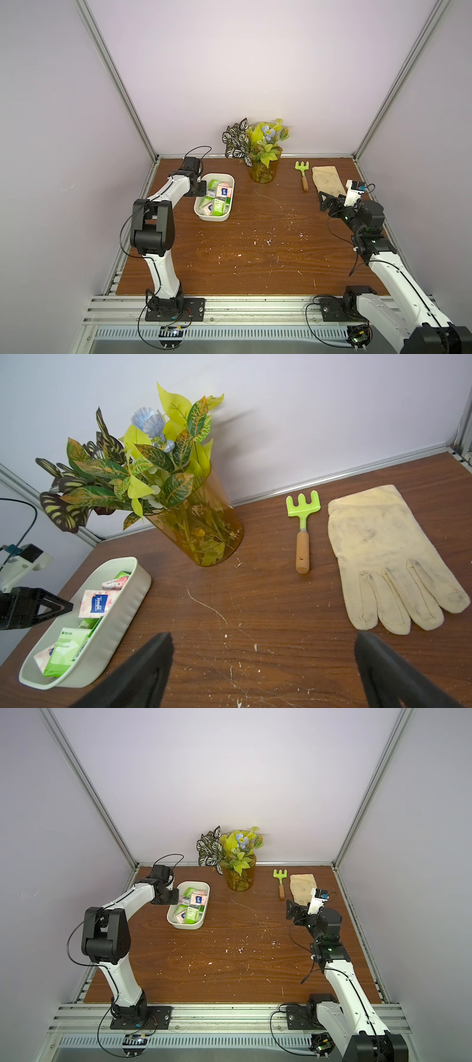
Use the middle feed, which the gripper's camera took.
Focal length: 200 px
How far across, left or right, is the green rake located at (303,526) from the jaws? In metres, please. About 0.095 m right, I think.
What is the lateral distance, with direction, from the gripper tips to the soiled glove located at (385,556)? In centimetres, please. Close to 19.4 cm right.
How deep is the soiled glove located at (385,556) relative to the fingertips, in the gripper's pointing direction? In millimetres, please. Still 196 mm.
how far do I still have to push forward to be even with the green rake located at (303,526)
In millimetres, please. That'd be 315 mm.
